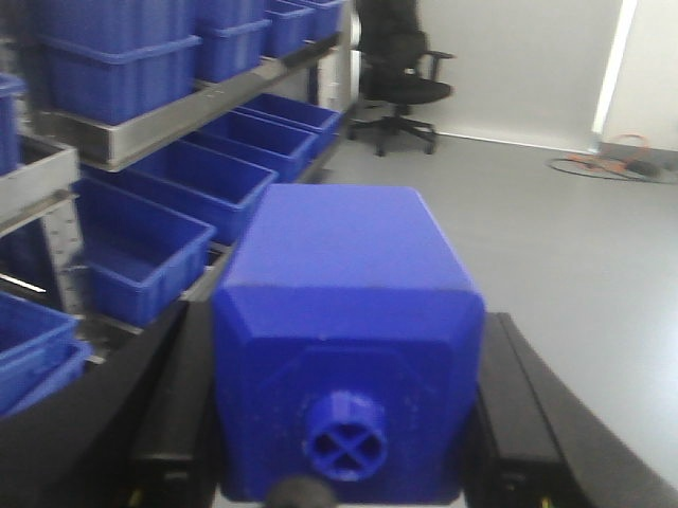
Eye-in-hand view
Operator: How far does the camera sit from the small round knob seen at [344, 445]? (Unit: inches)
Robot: Its depth is about 3.3 in.
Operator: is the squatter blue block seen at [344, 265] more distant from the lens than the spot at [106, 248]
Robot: No
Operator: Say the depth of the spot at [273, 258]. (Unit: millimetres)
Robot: Around 96 mm.
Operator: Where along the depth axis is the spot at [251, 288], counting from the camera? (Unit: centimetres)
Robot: 8.6 cm, roughly.
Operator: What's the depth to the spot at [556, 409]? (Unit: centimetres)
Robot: I'd say 8.3 cm.
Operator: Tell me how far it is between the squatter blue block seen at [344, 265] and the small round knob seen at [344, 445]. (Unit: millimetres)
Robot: Looks like 30 mm.
